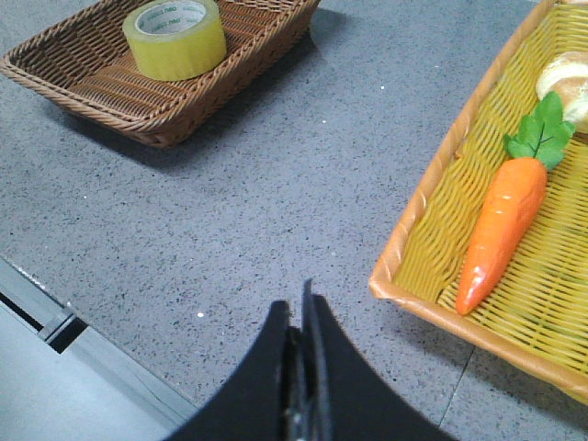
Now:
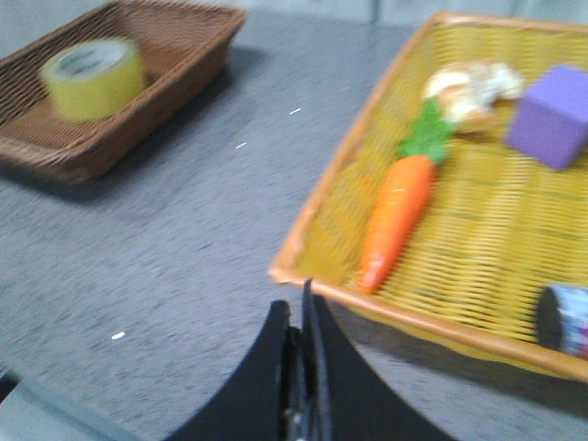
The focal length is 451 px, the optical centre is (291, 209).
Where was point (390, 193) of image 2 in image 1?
[496, 198]
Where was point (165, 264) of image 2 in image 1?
[246, 244]
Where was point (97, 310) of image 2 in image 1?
[180, 285]
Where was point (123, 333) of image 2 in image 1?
[205, 312]
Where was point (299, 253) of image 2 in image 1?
[397, 262]
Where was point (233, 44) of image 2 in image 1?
[318, 6]
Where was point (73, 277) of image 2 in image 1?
[156, 247]
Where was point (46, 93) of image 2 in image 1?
[125, 47]
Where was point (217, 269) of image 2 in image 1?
[299, 257]
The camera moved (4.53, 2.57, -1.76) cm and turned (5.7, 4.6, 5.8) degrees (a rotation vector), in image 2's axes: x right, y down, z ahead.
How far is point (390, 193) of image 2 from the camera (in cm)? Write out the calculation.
Match in image 1: (496, 198)
Lens distortion: small
With the camera's turn undone = (496, 198) rotated by (-5.7, -4.6, -5.8) degrees = (454, 224)
Disparity in x = 454 - 390 = 64 px
Pixels from centre = 454 - 291 = 163 px
Depth = (focal length × move right - pixels from centre × move ahead) / disparity = (451 × 4.53 - 163 × (-1.76)) / 64 = (2043.03 - (-286.88)) / 64 = 2329.91 / 64 = 36.4 cm
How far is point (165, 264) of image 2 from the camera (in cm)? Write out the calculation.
Match in image 1: (246, 244)
Lens distortion: small
With the camera's turn undone = (246, 244) rotated by (-5.7, -4.6, -5.8) degrees = (214, 297)
Disparity in x = 214 - 165 = 49 px
Pixels from centre = 214 - 291 = -77 px
Depth = (focal length × move right - pixels from centre × move ahead) / disparity = (451 × 4.53 - (-77) × (-1.76)) / 49 = (2043.03 - 135.52) / 49 = 1907.51 / 49 = 38.9 cm
